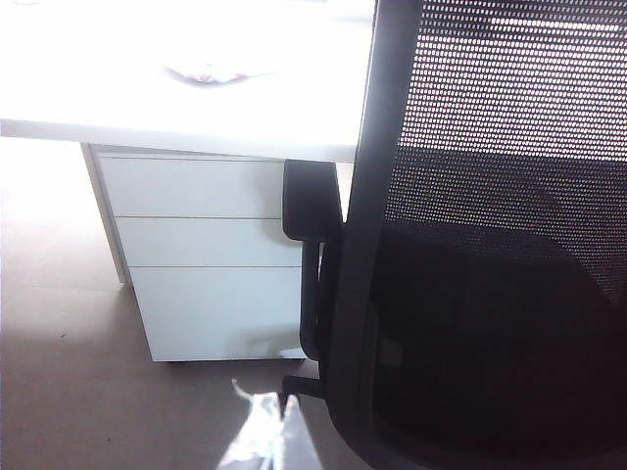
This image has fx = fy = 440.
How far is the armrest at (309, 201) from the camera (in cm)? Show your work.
True span ≈ 8.1 cm
Opposite edges: (282, 201), (339, 201)
Apparent span = 339 - 282 = 57 px
Distance = focal length · true span / apparent span = 440 · 8.1 / 57 = 62.5 cm
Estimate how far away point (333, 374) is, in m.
0.561
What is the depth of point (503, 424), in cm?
57.8
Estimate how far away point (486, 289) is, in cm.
49.7
